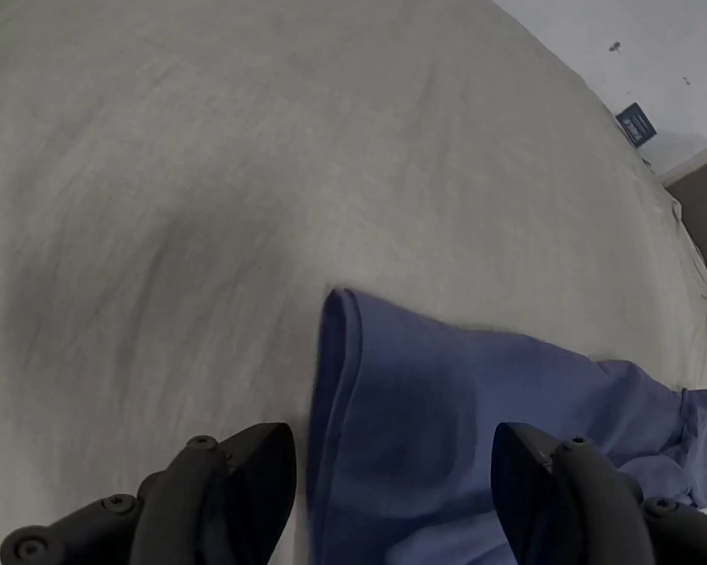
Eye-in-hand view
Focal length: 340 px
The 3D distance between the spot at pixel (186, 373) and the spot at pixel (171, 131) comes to 100 mm.
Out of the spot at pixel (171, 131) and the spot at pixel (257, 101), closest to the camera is the spot at pixel (171, 131).
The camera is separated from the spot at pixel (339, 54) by 194 mm.
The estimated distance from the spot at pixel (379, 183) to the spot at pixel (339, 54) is 106 mm.
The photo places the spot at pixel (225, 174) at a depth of 132 mm.
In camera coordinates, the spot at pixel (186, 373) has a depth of 103 mm.
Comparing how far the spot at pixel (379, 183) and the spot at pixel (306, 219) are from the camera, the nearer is the spot at pixel (306, 219).
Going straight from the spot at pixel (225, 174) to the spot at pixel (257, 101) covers 50 mm.
